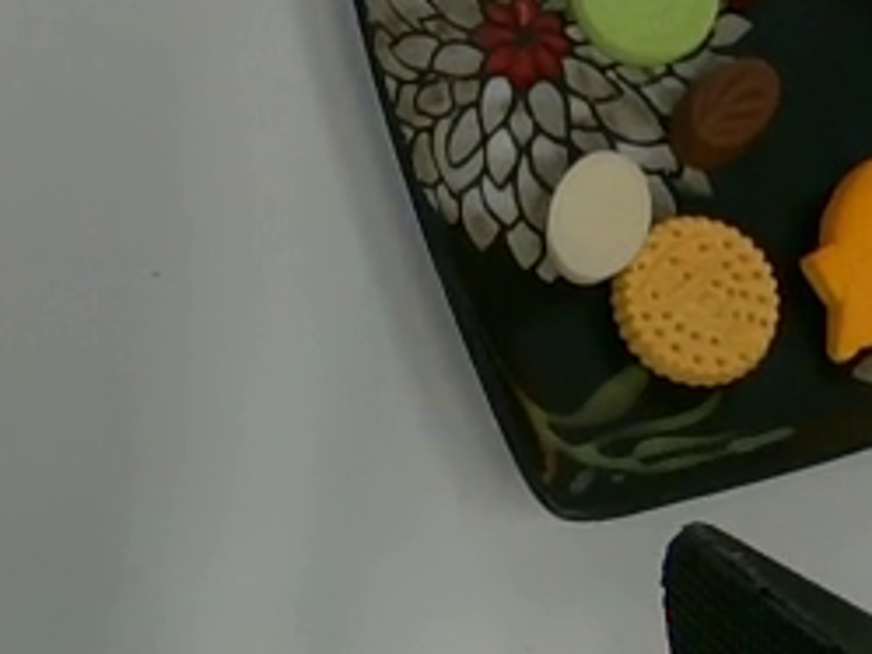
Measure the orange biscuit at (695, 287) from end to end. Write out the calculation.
Actual size ≈ 4.8 cm
Opposite edges: (695, 218), (695, 386)
Apparent size = 386 - 218 = 168 px
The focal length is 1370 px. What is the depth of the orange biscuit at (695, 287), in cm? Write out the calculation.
Depth = focal length · actual size / apparent size = 1370 · 4.8 / 168 = 39.1 cm
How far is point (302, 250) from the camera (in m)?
0.384
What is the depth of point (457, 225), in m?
0.371
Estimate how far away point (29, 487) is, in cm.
36.2
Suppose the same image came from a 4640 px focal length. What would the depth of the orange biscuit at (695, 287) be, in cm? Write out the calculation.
Depth = focal length · actual size / apparent size = 4640 · 4.8 / 168 = 132.6 cm
